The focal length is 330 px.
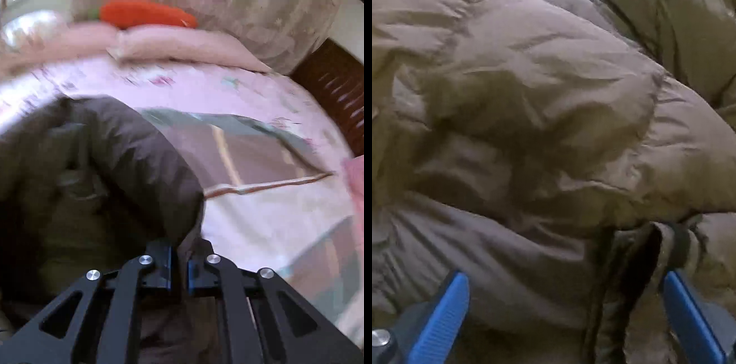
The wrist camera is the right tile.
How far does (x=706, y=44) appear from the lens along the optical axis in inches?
9.47

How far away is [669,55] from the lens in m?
0.257

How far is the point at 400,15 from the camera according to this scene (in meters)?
0.182

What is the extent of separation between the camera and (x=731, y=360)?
0.066m

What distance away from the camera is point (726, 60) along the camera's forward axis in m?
0.242
